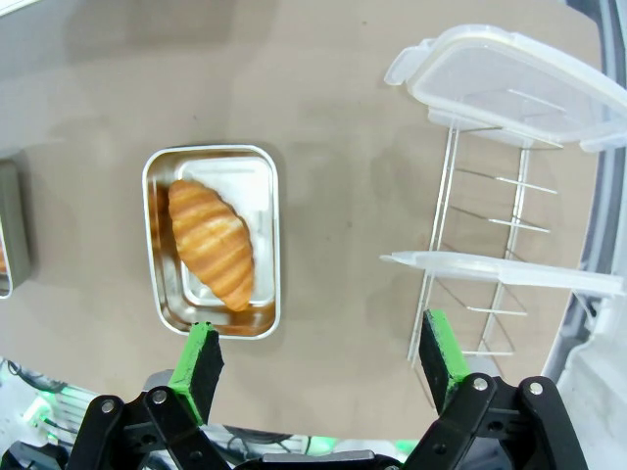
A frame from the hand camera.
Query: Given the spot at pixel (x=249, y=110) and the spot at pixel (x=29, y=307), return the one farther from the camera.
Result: The spot at pixel (x=29, y=307)
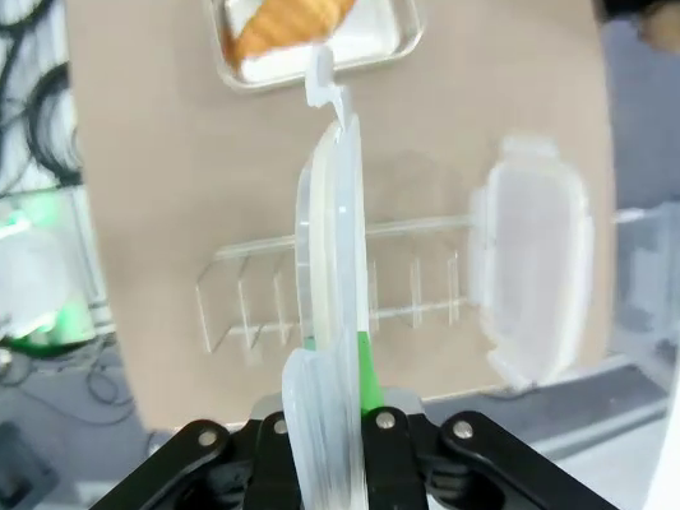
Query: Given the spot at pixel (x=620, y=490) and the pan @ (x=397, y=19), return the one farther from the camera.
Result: The spot at pixel (x=620, y=490)
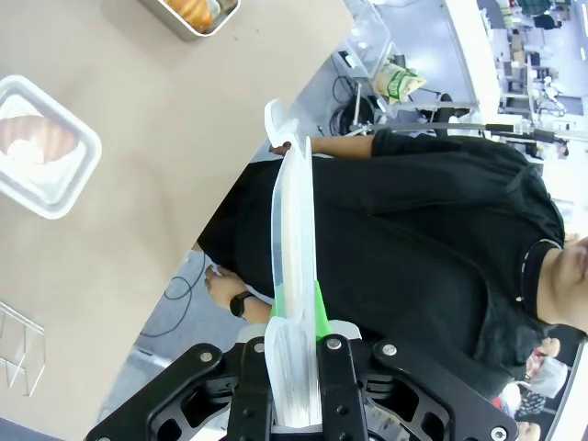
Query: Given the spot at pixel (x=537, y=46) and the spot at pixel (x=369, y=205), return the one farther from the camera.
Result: The spot at pixel (x=537, y=46)
